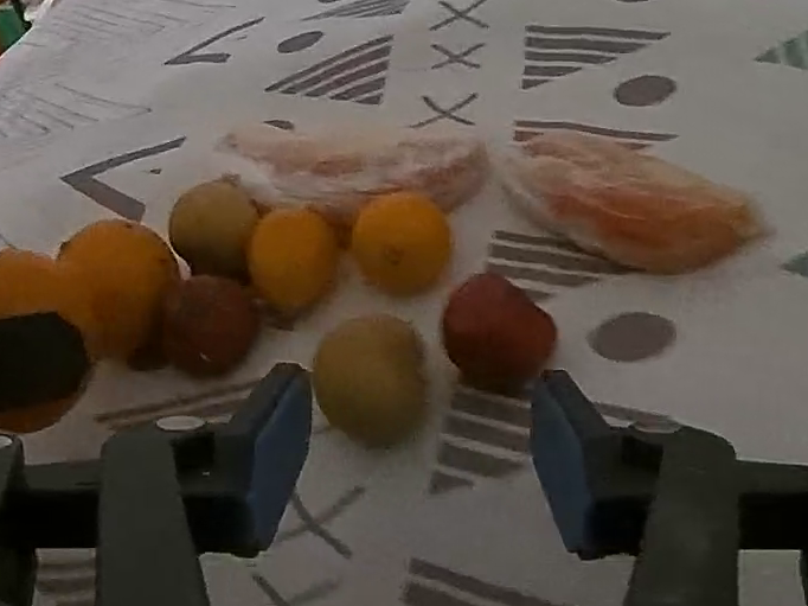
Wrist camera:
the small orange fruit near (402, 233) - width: 0.024 meters
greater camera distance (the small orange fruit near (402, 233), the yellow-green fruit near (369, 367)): the small orange fruit
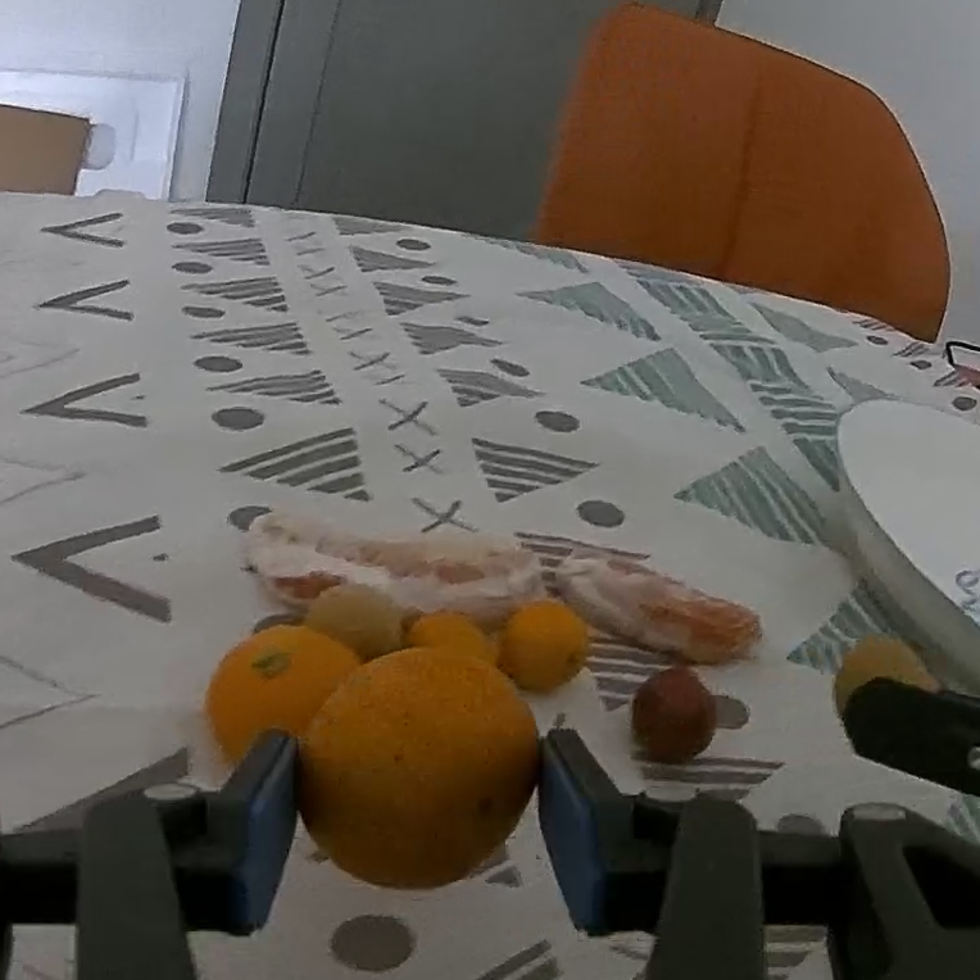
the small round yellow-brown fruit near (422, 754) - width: 0.038 meters
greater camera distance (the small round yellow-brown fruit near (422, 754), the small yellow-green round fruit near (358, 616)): the small yellow-green round fruit
